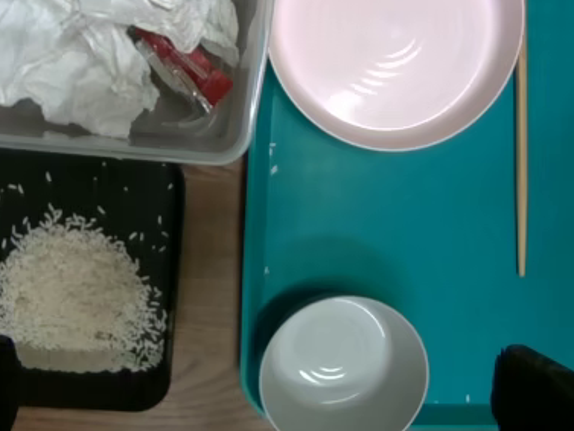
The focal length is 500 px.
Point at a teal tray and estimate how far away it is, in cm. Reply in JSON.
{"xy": [384, 226], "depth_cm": 38.5}
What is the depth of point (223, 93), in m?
0.328
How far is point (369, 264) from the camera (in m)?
0.387
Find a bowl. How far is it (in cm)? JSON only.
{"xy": [343, 364], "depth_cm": 39.3}
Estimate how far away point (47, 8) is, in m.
0.332
